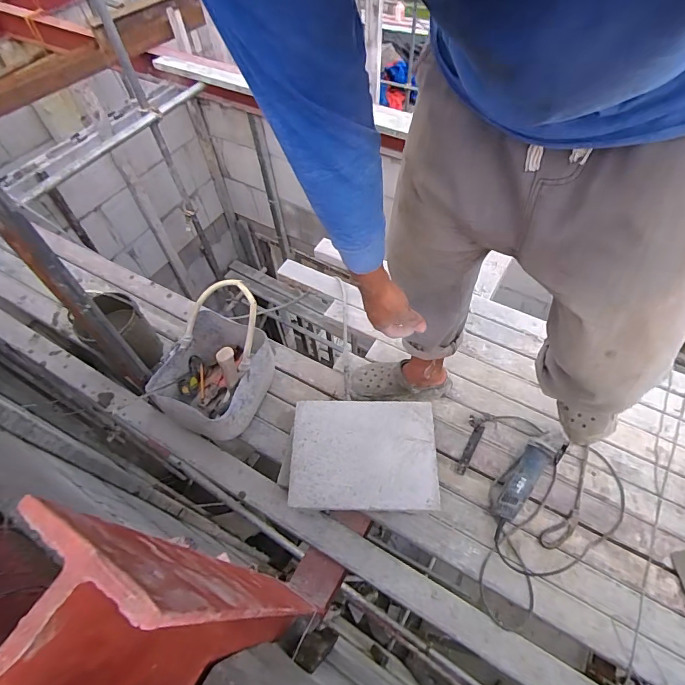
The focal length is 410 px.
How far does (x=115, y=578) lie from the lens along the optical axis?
19.2 cm

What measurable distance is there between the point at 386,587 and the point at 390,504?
19.2 cm

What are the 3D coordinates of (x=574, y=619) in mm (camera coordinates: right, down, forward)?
(515, 613, 902)

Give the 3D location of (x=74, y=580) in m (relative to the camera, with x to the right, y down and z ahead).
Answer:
(-0.127, 0.113, 0.193)

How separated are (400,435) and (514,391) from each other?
41.4 cm

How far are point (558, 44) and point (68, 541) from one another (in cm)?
41.1

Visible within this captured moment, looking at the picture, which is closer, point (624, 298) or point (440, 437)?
point (624, 298)

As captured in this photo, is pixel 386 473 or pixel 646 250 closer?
pixel 646 250

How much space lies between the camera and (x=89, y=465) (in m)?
1.37

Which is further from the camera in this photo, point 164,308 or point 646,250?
point 164,308

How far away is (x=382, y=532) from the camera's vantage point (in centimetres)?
103.0

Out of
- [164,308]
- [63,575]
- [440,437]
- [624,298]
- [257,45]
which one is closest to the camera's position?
[63,575]

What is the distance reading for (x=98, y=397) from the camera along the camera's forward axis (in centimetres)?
125.0

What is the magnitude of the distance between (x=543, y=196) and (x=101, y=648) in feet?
2.02

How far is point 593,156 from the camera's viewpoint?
468 mm

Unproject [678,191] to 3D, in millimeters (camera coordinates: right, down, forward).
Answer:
(328, -147, 397)

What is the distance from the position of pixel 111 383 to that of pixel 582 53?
140.4 centimetres

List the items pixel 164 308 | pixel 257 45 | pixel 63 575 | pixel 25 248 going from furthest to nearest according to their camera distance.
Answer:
pixel 164 308
pixel 25 248
pixel 257 45
pixel 63 575

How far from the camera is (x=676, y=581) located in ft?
3.06

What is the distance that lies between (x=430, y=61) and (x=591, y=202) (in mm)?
275

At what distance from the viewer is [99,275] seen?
1490mm

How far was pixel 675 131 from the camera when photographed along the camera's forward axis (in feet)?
1.27

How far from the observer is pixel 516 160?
0.52 m
